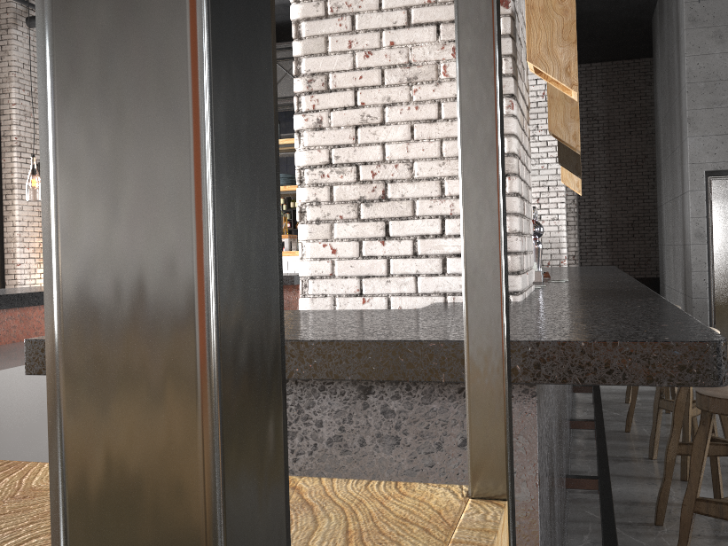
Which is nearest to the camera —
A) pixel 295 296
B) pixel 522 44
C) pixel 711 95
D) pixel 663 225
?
pixel 522 44

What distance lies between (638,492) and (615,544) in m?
1.47

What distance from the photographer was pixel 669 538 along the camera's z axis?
11.2 feet

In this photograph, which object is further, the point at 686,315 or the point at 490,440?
the point at 686,315

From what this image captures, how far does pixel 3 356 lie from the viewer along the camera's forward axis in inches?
169

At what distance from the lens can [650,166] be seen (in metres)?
15.7

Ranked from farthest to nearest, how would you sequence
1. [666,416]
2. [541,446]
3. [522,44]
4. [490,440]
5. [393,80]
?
1. [666,416]
2. [522,44]
3. [393,80]
4. [541,446]
5. [490,440]

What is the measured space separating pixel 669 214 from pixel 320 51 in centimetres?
951

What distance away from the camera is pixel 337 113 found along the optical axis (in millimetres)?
2880

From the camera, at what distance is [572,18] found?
202 centimetres

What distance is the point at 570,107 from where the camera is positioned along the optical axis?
3.29m

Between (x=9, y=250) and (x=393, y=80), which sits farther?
(x=9, y=250)

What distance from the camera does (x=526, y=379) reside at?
158 centimetres

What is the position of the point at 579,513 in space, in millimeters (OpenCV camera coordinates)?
(1019, 1137, 3761)

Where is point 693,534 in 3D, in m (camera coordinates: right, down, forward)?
(1.43, 1.13, 3.45)

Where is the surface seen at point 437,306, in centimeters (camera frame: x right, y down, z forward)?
(24, 11, 261)

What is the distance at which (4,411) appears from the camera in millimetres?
3782

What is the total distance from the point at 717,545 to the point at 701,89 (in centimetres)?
703

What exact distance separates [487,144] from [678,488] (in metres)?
3.91

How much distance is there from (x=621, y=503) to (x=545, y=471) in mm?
2209

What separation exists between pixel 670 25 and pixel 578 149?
326 inches

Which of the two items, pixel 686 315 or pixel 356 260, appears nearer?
pixel 686 315

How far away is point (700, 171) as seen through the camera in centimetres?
910
